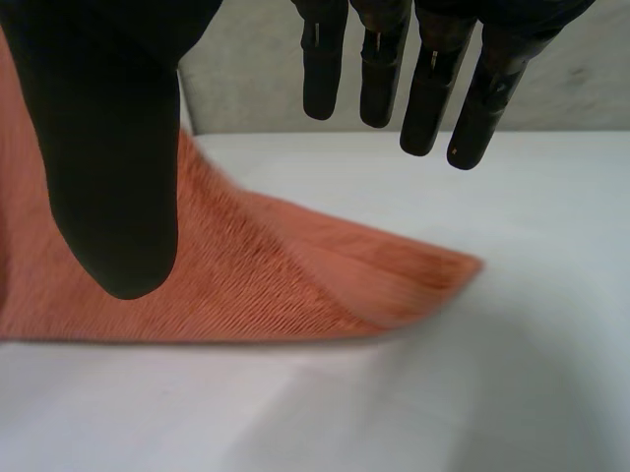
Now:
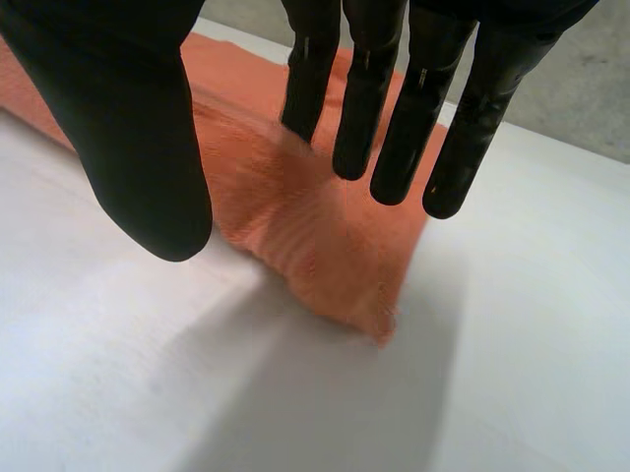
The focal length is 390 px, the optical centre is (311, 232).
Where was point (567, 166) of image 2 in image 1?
out of view
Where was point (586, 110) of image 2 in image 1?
out of view
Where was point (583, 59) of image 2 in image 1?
out of view
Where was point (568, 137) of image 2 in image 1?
out of view
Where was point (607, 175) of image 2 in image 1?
out of view
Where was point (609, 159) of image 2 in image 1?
out of view
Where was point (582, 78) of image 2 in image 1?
out of view
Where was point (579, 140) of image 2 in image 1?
out of view
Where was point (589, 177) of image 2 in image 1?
out of view
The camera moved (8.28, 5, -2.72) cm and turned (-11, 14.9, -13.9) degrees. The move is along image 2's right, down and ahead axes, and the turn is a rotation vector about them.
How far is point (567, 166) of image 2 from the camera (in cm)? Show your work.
In image 1: out of view, so can't triangulate
Estimated depth: about 45.9 cm
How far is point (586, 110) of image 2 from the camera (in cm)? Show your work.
In image 1: out of view, so can't triangulate
Estimated depth: about 53.0 cm
